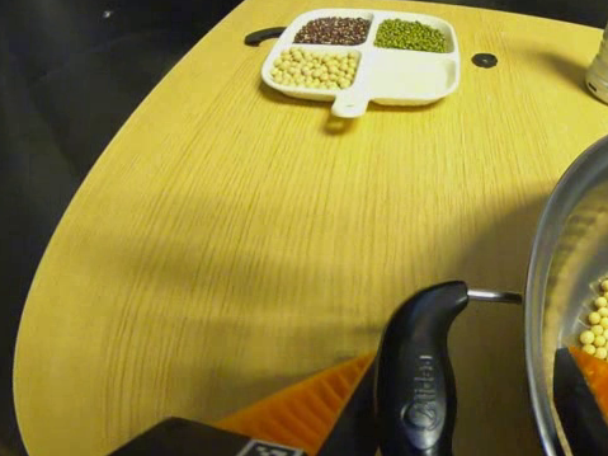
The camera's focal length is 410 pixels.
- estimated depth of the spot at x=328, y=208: 22.9 cm
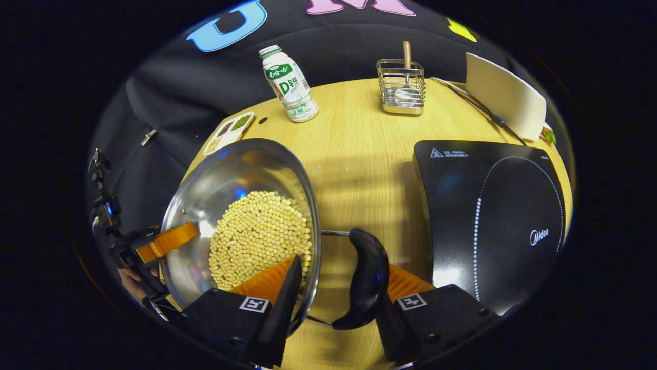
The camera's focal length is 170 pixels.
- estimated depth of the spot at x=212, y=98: 42.8 cm
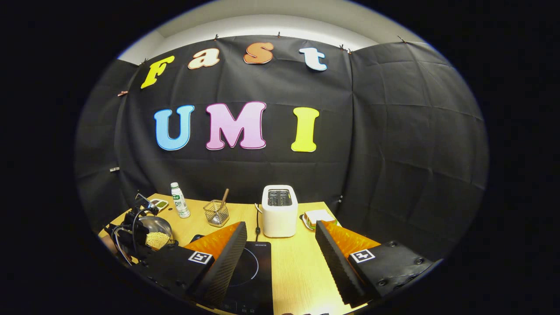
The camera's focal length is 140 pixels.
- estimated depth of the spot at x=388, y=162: 64.9 cm
